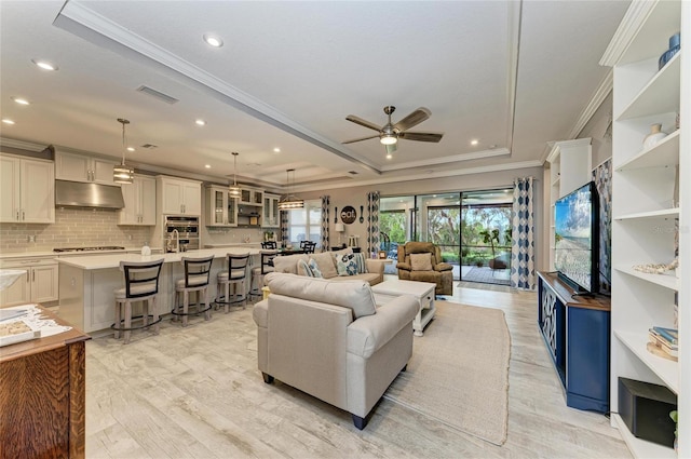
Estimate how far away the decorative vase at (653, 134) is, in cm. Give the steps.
Opposite edges: (643, 148), (664, 132)
True size ≈ 15.8 cm
Size in pixels = sqrt((664 - 643)^2 + (148 - 132)^2) = 26 px
Focal length ≈ 270 px
Depth = focal length * true size / size in pixels = 270 * 15.8 / 26 = 164.1 cm
